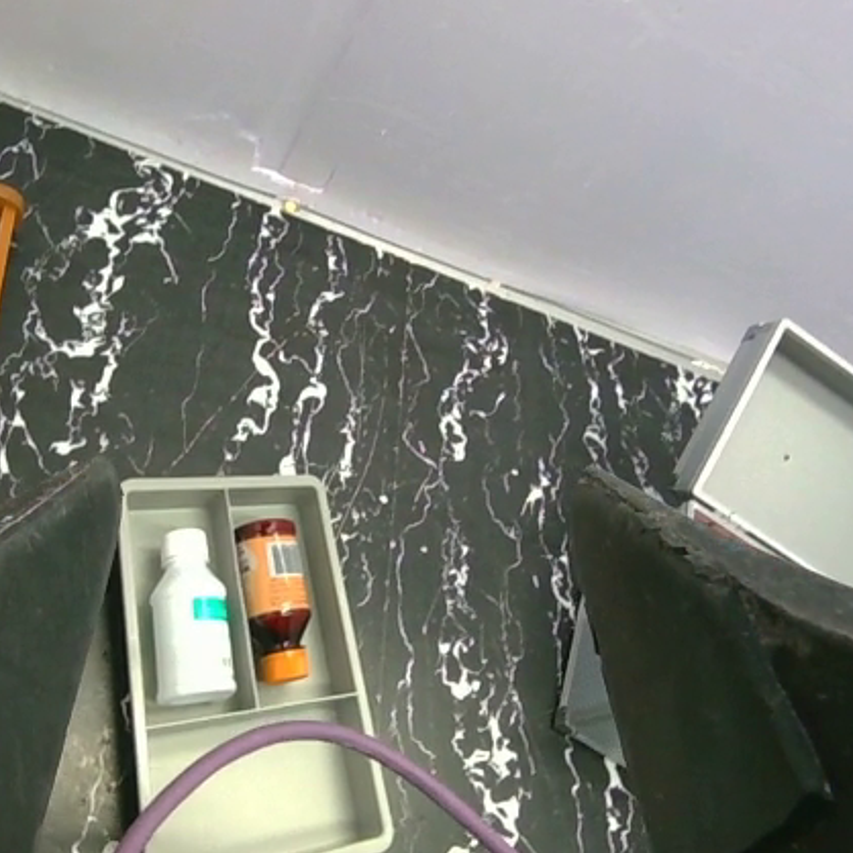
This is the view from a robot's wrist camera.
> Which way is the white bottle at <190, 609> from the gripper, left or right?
Left
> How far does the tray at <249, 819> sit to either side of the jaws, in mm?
57 mm to the left
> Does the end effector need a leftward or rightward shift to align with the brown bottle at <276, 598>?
Left
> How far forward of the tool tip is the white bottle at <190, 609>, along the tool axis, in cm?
11.7 cm
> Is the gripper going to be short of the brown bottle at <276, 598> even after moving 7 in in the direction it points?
No
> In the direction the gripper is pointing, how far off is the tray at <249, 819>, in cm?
2.1 cm
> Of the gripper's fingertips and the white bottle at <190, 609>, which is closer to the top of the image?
The gripper's fingertips
